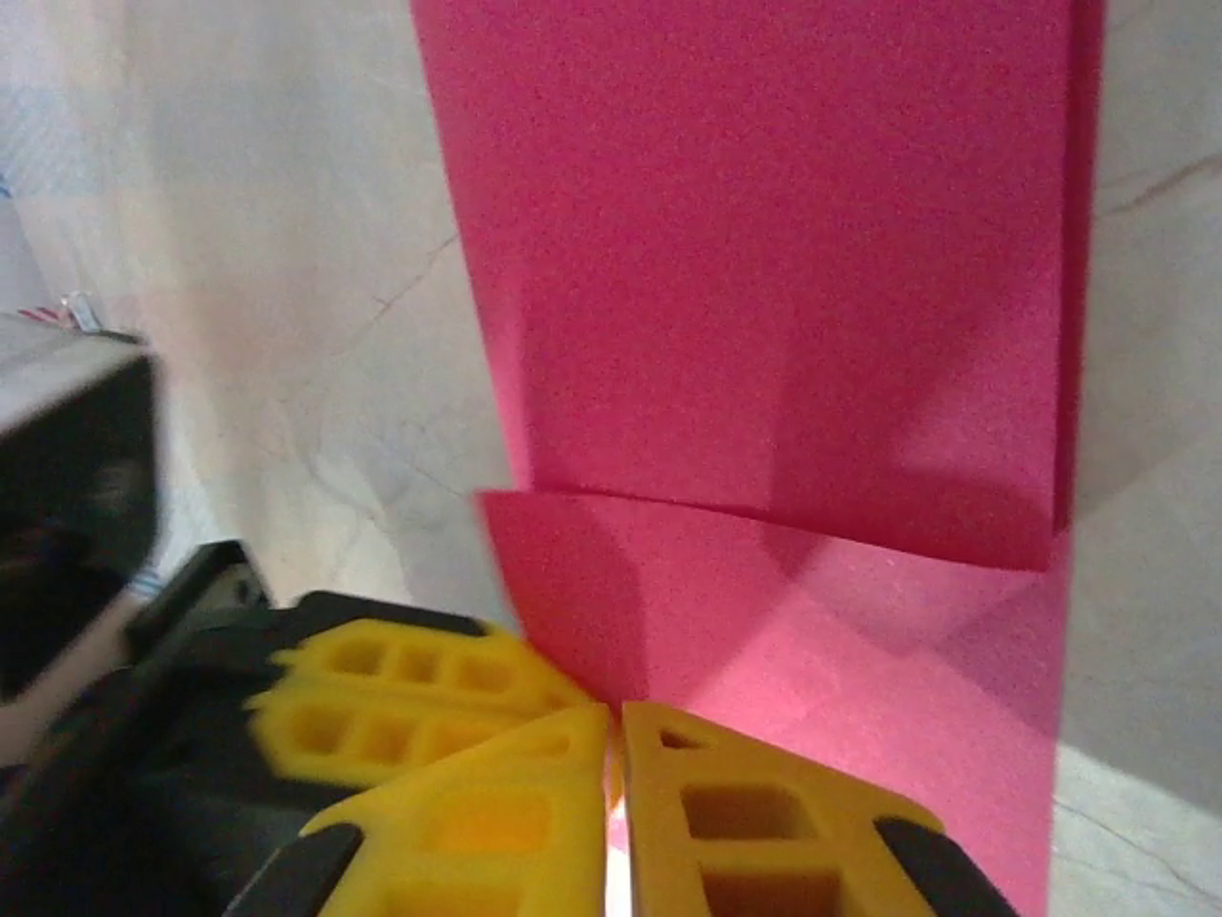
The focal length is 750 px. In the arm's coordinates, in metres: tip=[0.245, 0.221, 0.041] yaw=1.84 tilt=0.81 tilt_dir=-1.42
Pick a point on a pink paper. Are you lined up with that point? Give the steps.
Pink paper: pixel (680, 606)
Where the gripper would land if it went straight down: (763, 641)
Error right in the image ≈ -0.016 m
Error up in the image ≈ -0.001 m
Image right, in the arm's axes = (cos(yaw), sin(yaw)) = (cos(1.84), sin(1.84)) = (-0.266, 0.964)
Image up, in the arm's axes = (-sin(yaw), cos(yaw)) = (-0.964, -0.266)
Move = error right × image right + error up × image up = -0.016 × (-0.266, 0.964) + (-0.001) × (-0.964, -0.266) = (0.005, -0.015) m
Target = tip + move = (0.245, 0.221) + (0.005, -0.015) = (0.250, 0.206) m
Length of the move = √(0.005² + (-0.015)²) = 0.016 m
Lined up (within 0.02 m)? 0.016 < 0.02, so yes
